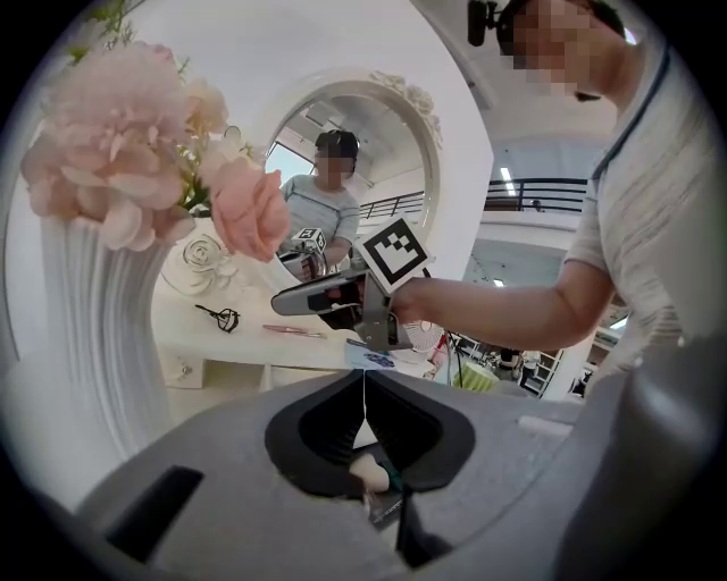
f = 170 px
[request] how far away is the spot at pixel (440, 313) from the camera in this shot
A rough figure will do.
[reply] 19 centimeters.
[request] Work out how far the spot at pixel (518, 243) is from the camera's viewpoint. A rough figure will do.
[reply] About 192 centimeters from the camera.
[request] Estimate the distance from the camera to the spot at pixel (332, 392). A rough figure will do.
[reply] About 7 centimeters from the camera.
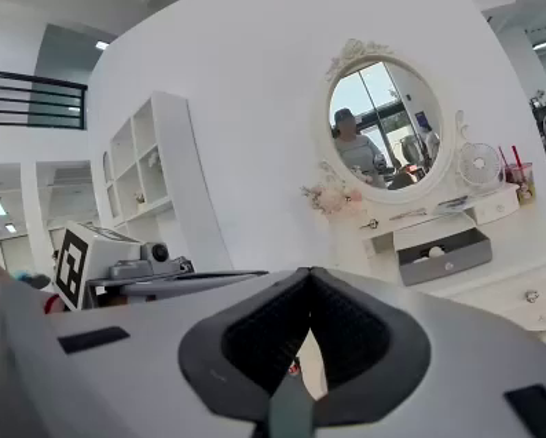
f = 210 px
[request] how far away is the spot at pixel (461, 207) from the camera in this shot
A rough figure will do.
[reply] 50 centimeters.
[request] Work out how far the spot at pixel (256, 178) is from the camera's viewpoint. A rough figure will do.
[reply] About 110 centimeters from the camera.
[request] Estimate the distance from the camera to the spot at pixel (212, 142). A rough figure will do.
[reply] About 119 centimeters from the camera.
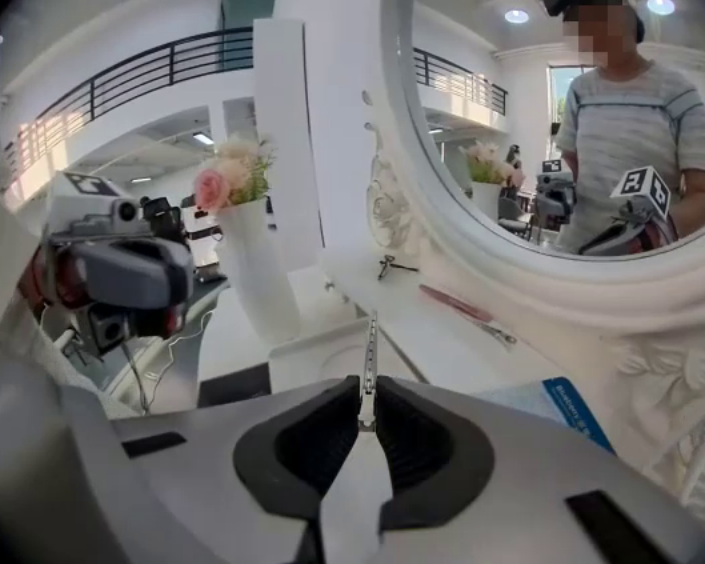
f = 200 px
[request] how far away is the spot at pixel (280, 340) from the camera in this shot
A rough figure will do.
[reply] 33 centimeters.
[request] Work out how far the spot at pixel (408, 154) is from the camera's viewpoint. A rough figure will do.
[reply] About 26 centimeters from the camera.
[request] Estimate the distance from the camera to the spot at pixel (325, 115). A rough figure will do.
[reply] About 67 centimeters from the camera.
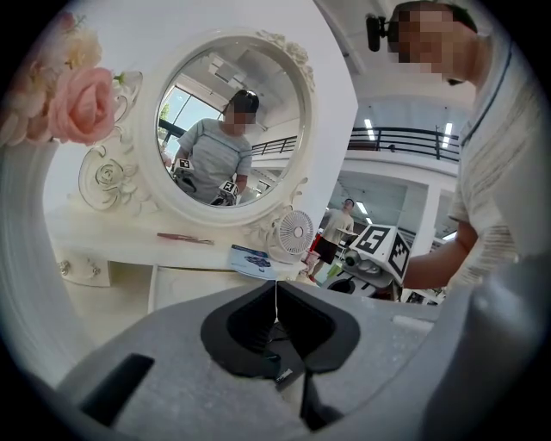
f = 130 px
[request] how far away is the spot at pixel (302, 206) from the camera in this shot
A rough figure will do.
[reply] 57 centimeters.
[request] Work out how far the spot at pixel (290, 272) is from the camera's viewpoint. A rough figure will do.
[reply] About 44 centimeters from the camera.
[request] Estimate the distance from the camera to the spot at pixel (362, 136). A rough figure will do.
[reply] About 257 centimeters from the camera.
